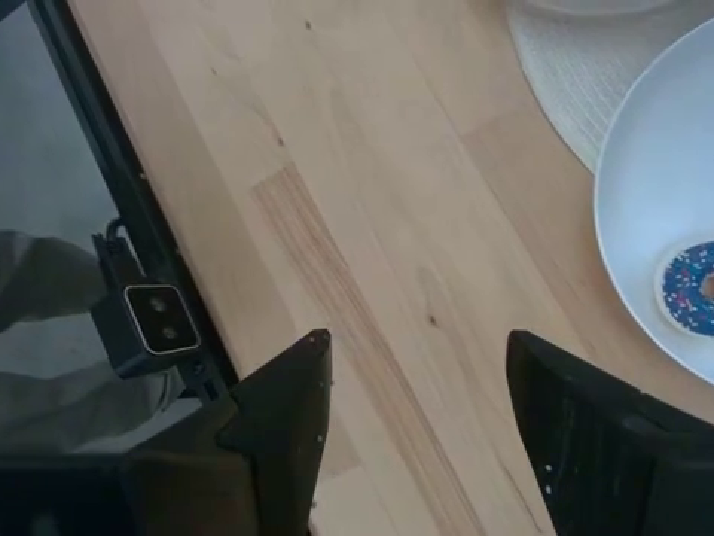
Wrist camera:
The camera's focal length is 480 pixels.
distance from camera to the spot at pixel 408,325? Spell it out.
eleven inches
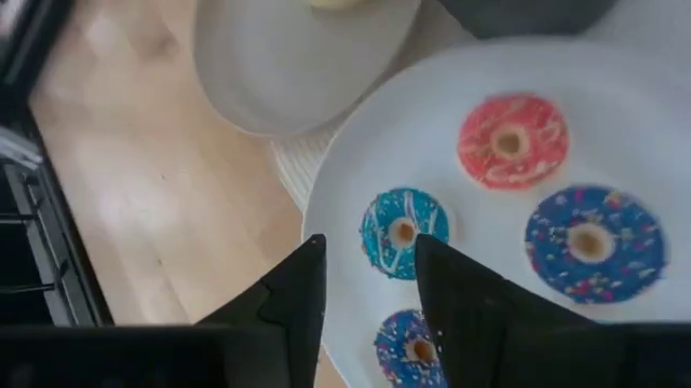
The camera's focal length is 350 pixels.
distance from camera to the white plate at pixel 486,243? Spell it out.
seven inches
